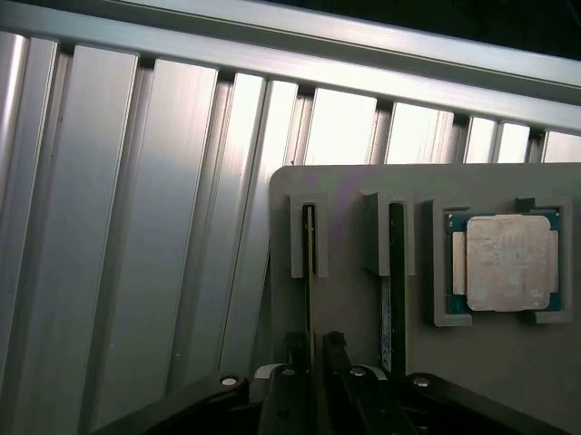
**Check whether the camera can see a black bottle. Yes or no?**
no

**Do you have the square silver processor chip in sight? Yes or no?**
yes

